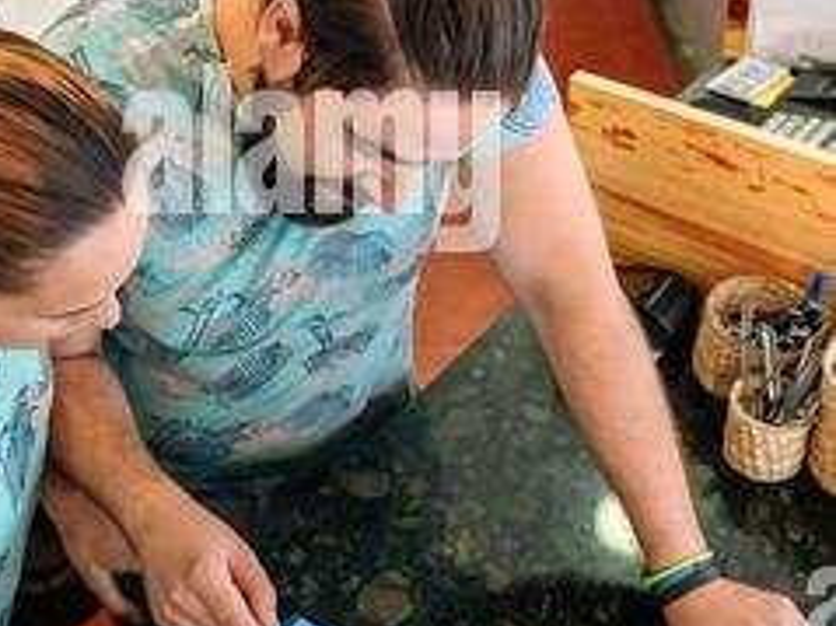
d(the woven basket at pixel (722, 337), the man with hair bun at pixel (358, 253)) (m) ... 0.29
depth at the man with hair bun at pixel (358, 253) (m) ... 1.66
